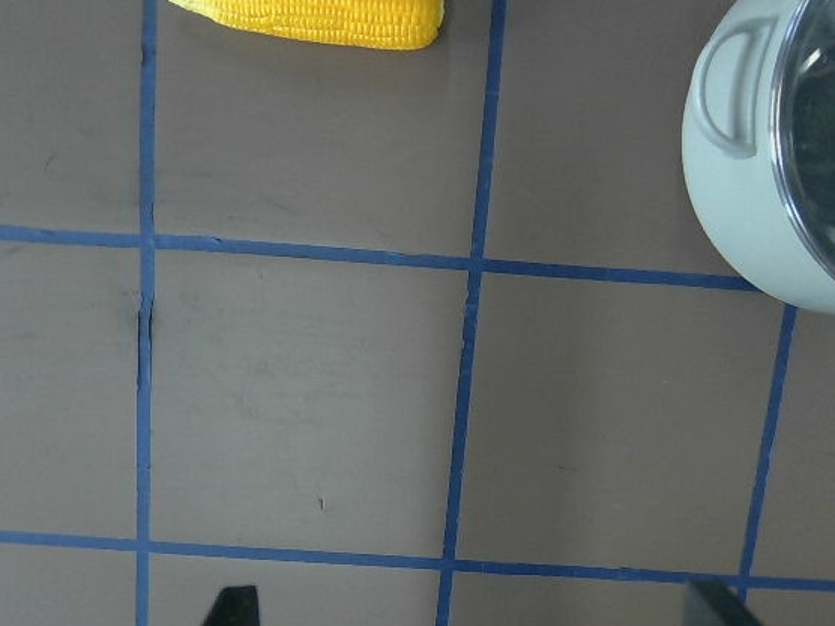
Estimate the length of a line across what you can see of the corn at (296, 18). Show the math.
Physical size ≈ 15.4 cm
Edges: (209, 18), (443, 18)
Size in pixels = 443 - 209 = 234 px
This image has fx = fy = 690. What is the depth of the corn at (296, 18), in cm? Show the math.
Distance from the camera = focal length * physical size / size in pixels = 690 * 15.4 / 234 = 45.4 cm
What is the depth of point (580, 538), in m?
0.550
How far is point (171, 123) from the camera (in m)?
0.491
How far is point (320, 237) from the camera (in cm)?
50.6
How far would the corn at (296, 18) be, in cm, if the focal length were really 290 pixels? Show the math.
Distance from the camera = focal length * physical size / size in pixels = 290 * 15.4 / 234 = 19.1 cm
